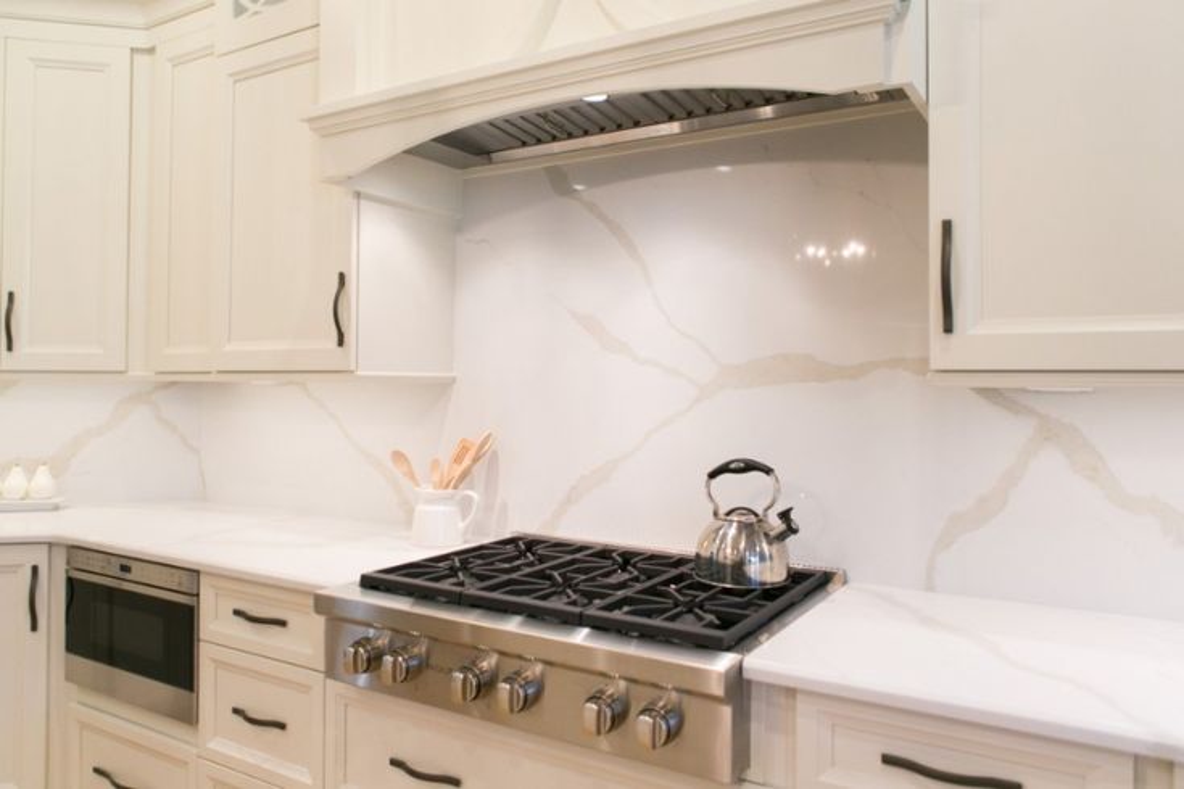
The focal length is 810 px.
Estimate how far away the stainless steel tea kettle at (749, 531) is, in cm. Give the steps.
Opposite edges: (745, 457), (745, 588)
Real span ≈ 25.4 cm
Apparent span = 588 - 457 = 131 px
Depth = focal length × real span / apparent span = 810 × 25.4 / 131 = 157.1 cm
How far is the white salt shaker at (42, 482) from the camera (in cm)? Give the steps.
Opposite edges: (42, 464), (42, 500)
Real span ≈ 11.5 cm
Apparent span = 500 - 464 = 36 px
Depth = focal length × real span / apparent span = 810 × 11.5 / 36 = 258.8 cm
